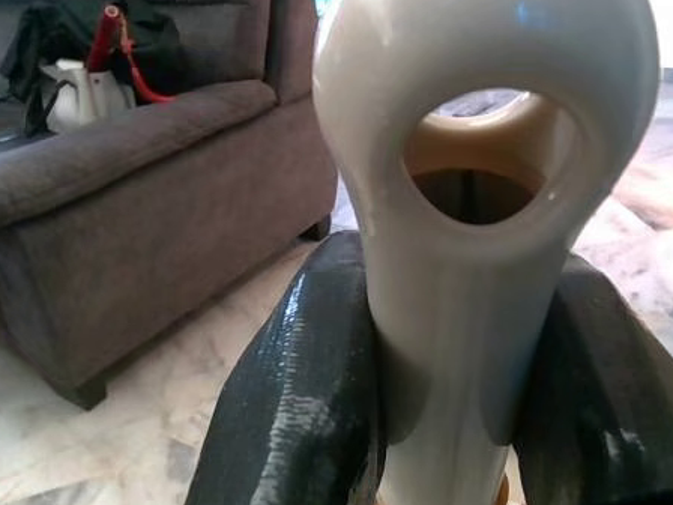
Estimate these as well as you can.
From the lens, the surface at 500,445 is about 87 mm away.
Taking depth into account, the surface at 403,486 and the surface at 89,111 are 1452 mm apart.
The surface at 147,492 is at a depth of 1149 mm.
